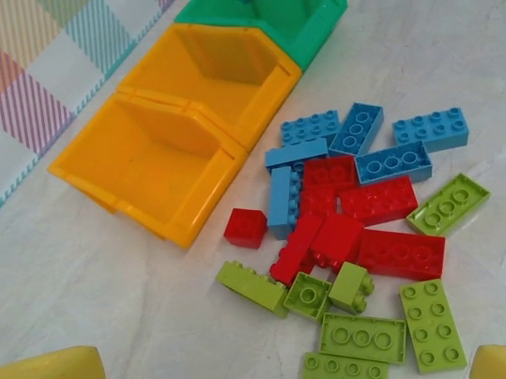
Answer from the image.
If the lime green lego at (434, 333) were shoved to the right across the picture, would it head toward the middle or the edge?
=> the edge
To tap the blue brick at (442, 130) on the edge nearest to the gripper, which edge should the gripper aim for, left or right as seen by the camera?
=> left
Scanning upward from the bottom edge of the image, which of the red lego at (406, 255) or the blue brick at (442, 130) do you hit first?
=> the red lego
